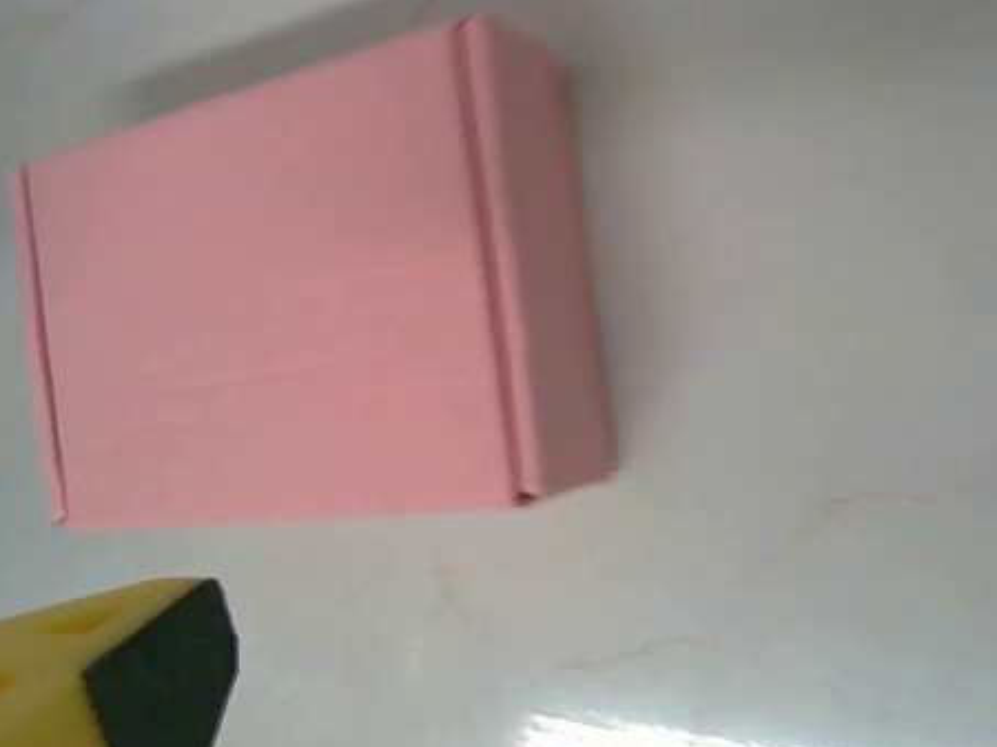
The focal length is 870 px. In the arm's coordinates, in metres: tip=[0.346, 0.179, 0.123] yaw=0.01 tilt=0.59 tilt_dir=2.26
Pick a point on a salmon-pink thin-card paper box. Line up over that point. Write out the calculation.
Salmon-pink thin-card paper box: pixel (311, 298)
Spot straight below the gripper: (812, 457)
Error right in the image ≈ -0.104 m
Error up in the image ≈ 0.035 m
Image right, in the arm's axes = (cos(yaw), sin(yaw)) = (cos(0.01), sin(0.01)) = (1.000, 0.010)
Image up, in the arm's axes = (-sin(yaw), cos(yaw)) = (-0.010, 1.000)
Move = error right × image right + error up × image up = -0.104 × (1.000, 0.010) + 0.035 × (-0.010, 1.000) = (-0.104, 0.034) m
Target = tip + move = (0.346, 0.179) + (-0.104, 0.034) = (0.242, 0.213) m
Length of the move = √((-0.104)² + 0.034²) = 0.109 m
Lined up already (within 0.02 m)? 0.109 ≥ 0.02, so no
